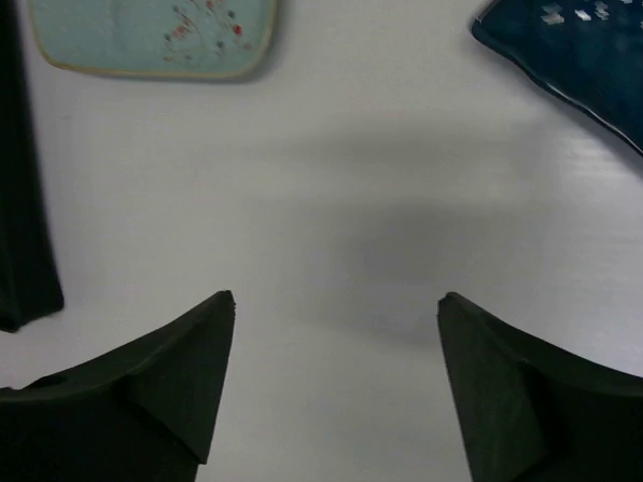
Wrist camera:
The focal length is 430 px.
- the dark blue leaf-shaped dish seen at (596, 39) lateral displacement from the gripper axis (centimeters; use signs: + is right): 11.3
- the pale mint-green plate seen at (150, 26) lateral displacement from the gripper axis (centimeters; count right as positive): -13.1
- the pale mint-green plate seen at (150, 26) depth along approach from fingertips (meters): 0.226
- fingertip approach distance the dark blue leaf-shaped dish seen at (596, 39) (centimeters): 10.2
